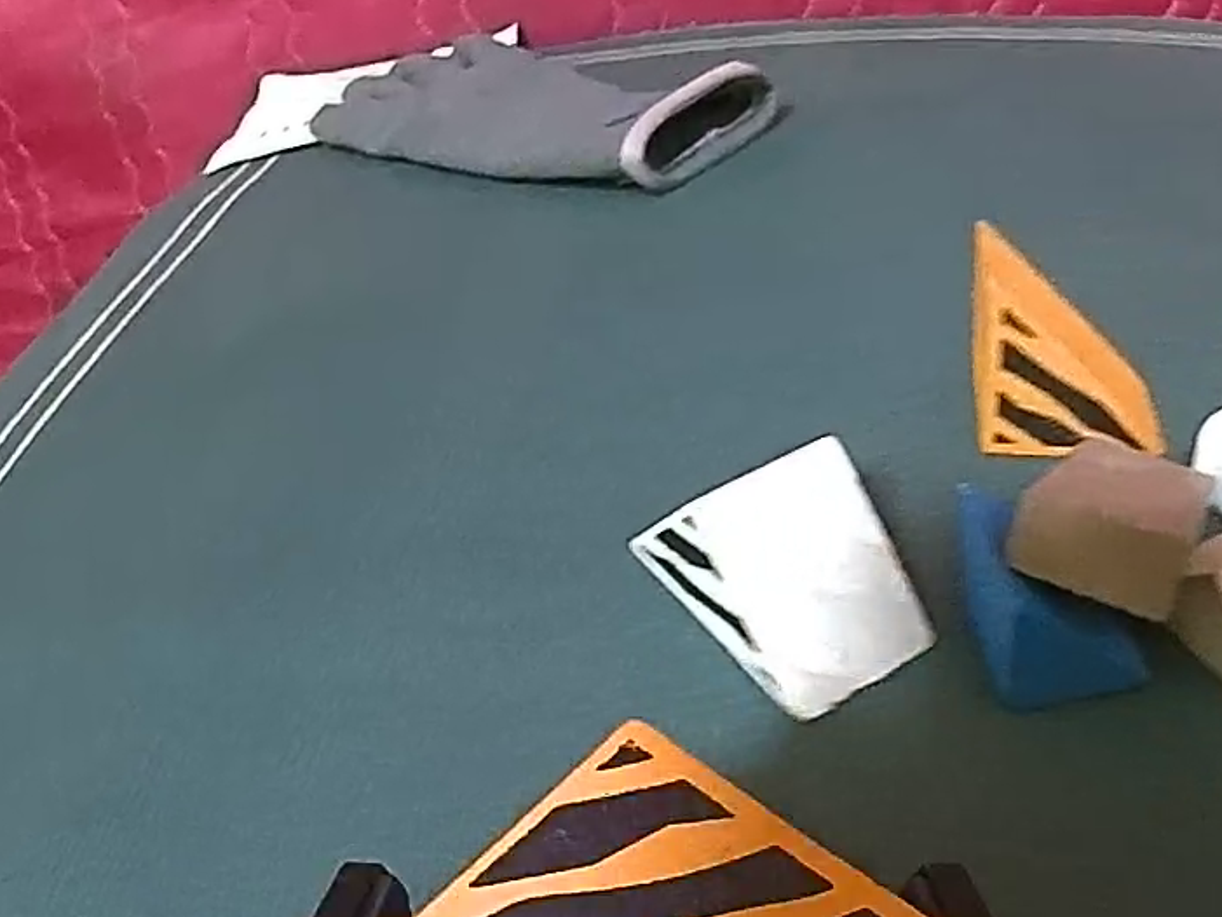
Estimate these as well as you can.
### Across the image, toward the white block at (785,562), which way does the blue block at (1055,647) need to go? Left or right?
Left

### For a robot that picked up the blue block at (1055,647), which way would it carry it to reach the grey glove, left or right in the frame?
Left

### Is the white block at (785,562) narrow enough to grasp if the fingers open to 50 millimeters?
Yes

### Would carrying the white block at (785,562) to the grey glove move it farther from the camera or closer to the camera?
Farther

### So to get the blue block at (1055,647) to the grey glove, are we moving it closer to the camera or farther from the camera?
Farther

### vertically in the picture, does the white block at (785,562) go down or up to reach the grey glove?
Up

